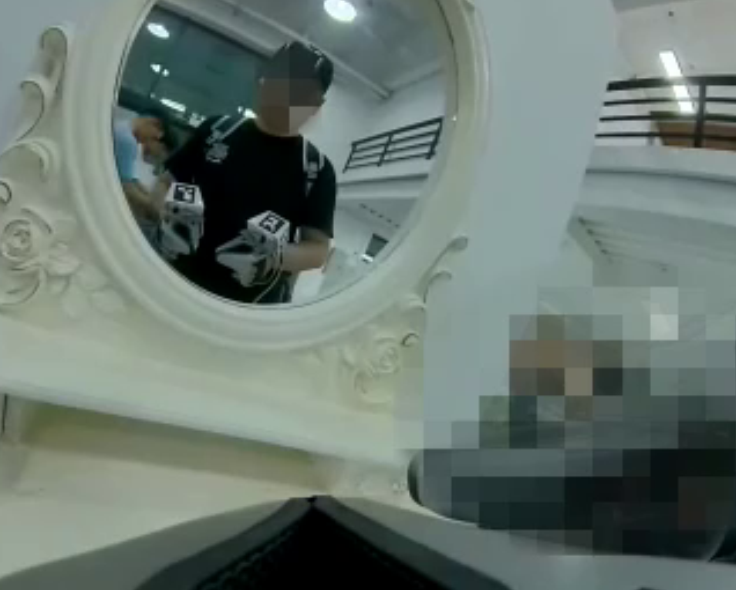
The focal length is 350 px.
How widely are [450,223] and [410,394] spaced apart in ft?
0.96

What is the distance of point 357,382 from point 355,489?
0.16 meters

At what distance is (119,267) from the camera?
1.056 ft

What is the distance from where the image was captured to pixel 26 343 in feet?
0.83

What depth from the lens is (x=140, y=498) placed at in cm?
26.3

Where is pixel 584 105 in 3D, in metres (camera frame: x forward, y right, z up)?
(0.744, 0.517, 0.448)

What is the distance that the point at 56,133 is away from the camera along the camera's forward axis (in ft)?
0.86

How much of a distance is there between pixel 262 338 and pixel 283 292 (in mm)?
70

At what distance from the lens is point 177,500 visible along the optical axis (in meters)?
0.29

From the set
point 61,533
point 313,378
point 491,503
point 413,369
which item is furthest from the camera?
point 413,369

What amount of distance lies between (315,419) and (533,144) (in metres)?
0.63

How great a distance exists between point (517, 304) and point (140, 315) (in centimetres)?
69.5

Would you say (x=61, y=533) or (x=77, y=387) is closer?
(x=61, y=533)

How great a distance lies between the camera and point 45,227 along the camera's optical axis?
27.3 centimetres

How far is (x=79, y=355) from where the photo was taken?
296 millimetres

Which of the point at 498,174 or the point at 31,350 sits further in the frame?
the point at 498,174

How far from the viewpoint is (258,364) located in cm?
44.4

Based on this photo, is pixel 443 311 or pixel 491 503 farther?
pixel 443 311

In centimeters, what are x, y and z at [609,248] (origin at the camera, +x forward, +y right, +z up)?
(341.7, 252.1, 51.9)

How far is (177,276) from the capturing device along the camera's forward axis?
1.219 feet

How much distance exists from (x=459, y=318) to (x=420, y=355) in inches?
4.15

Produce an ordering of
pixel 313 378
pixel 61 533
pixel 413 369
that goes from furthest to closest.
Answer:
pixel 413 369 > pixel 313 378 > pixel 61 533

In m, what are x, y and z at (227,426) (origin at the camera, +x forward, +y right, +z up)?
(0.327, -0.144, -0.138)
